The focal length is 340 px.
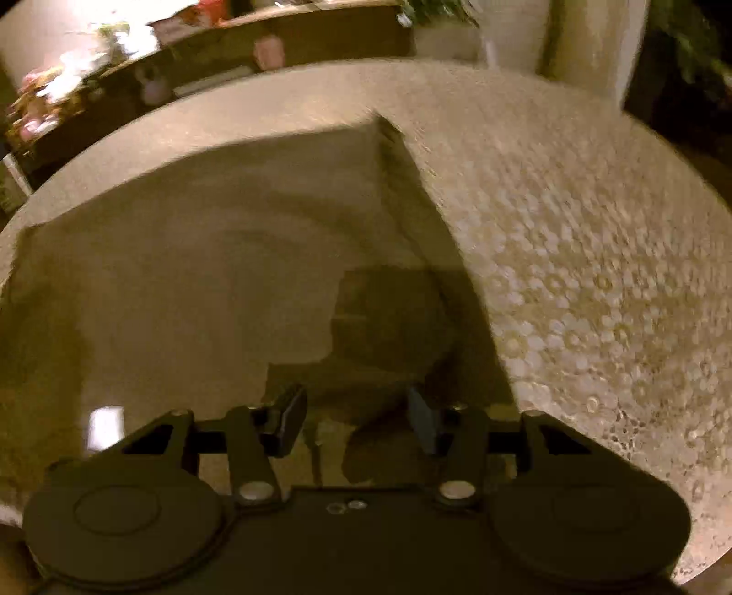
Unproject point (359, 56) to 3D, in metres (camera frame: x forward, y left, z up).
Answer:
(1.205, 0.023, 1.150)

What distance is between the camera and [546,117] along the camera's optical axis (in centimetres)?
38.4

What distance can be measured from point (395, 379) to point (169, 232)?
20.8cm

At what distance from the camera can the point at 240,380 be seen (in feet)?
0.575

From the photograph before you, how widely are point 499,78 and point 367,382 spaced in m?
0.593

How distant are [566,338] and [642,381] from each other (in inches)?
2.88

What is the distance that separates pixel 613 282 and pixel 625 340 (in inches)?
2.19

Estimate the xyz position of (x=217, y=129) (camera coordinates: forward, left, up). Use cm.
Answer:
(39.6, 20.5, 26.1)

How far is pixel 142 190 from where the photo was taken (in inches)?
11.09

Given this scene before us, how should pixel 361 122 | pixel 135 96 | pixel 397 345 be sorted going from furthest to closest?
pixel 135 96 > pixel 361 122 > pixel 397 345

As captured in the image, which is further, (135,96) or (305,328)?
(135,96)

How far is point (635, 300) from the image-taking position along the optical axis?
0.220 metres

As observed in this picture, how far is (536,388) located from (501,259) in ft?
0.342

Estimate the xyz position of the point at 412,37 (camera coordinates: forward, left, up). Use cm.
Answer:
(113.1, -20.8, 122.5)

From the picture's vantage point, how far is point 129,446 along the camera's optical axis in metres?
0.065

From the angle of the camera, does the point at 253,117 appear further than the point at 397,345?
Yes

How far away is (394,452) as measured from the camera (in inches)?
6.30

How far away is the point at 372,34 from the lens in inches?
43.61

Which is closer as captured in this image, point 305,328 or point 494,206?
point 305,328

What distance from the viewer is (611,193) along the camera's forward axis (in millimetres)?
293

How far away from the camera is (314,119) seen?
379 mm

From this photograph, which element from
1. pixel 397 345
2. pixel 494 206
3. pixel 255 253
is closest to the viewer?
pixel 397 345

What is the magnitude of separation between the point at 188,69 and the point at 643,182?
2050mm
